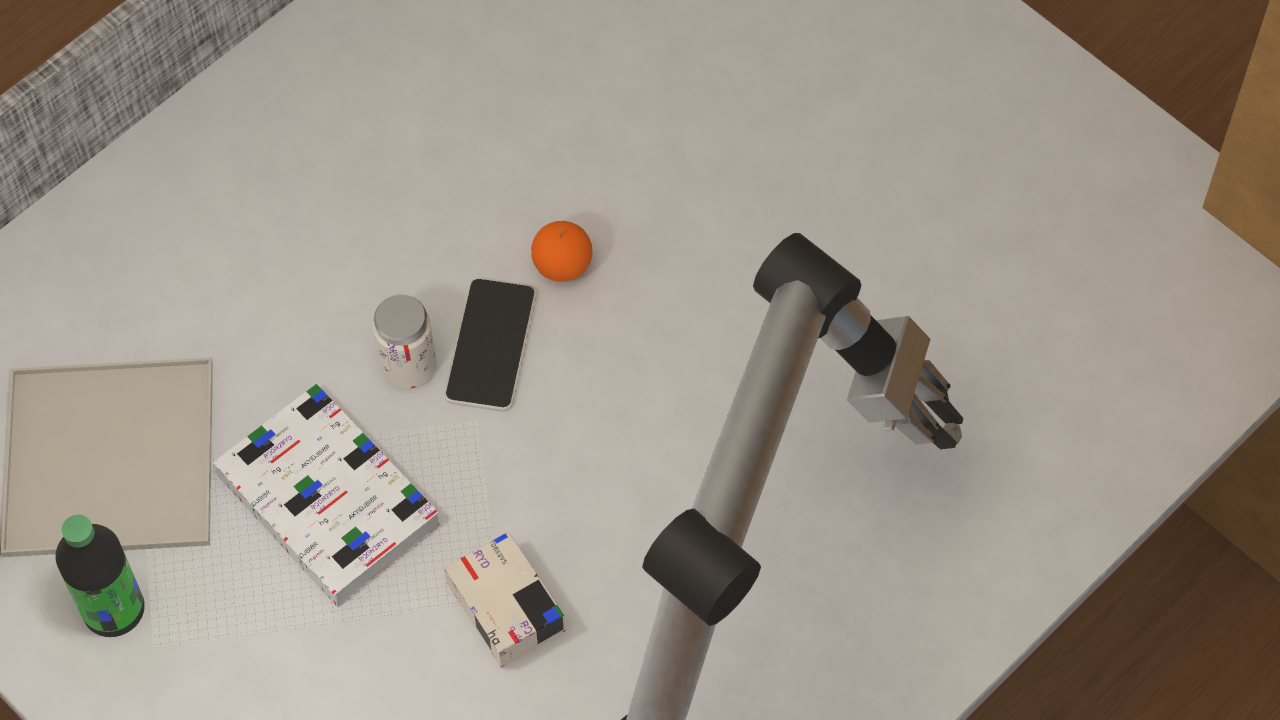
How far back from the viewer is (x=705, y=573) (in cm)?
236.5

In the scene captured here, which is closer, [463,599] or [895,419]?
[895,419]

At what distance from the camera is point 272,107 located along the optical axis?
10.546 feet

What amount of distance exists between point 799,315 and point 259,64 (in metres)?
0.945

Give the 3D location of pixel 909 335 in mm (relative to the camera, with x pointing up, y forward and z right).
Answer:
(24, 2711, 263)

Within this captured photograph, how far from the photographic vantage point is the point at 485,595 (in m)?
2.876

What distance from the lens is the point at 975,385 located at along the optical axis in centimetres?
303.5

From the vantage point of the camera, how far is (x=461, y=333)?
3063mm

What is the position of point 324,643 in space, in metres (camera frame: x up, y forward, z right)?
(-0.296, 2.901, -0.329)

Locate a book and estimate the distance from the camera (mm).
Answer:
[327,494], 2944 mm

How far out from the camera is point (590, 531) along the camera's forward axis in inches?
116.46

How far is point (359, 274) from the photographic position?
10.199ft

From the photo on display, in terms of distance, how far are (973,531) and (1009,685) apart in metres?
0.646

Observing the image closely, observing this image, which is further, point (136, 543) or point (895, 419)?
point (136, 543)

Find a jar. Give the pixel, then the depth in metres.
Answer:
[404, 341], 2.945 metres

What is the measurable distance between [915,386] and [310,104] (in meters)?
0.884

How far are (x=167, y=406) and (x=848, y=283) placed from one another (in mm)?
840

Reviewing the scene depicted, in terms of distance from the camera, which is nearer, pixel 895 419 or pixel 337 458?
pixel 895 419

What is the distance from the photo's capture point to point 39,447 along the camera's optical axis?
9.869 ft
